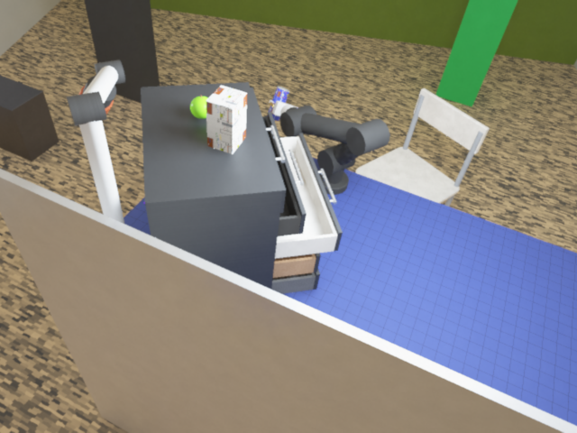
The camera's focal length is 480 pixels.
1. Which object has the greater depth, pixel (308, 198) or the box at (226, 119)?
pixel (308, 198)
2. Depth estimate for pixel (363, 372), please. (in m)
0.90 m
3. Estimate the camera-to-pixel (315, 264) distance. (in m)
1.39 m
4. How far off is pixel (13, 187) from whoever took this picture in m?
1.03 m
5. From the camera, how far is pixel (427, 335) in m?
1.43 m
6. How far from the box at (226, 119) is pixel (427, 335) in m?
0.86 m
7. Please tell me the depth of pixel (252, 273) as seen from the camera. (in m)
1.34 m
